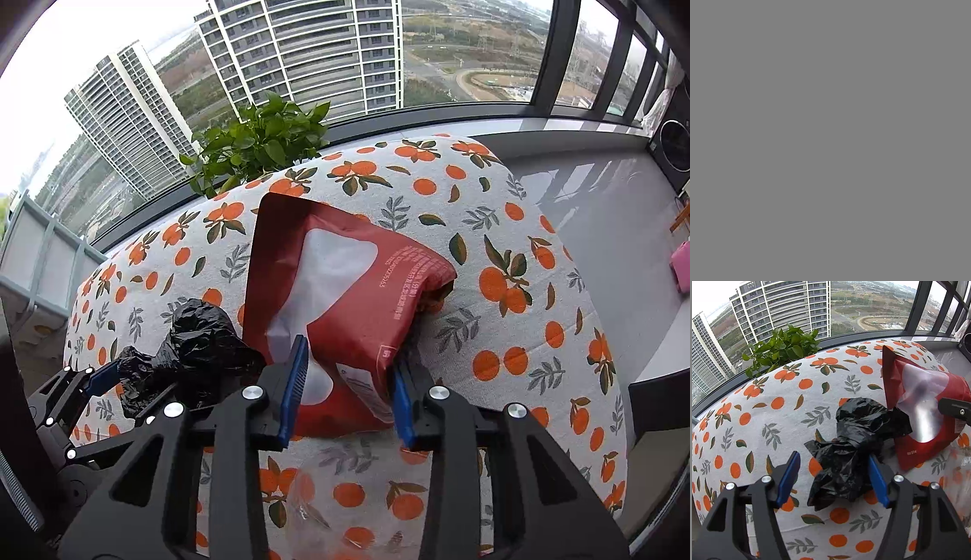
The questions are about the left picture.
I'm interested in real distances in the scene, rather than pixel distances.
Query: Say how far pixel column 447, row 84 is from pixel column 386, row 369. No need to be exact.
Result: 136 centimetres
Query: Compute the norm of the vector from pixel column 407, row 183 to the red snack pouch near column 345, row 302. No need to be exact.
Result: 15 centimetres
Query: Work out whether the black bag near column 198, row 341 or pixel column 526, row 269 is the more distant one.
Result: Pixel column 526, row 269
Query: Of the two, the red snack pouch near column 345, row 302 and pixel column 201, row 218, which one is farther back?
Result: Pixel column 201, row 218
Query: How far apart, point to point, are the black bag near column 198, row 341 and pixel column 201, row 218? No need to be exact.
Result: 16 centimetres
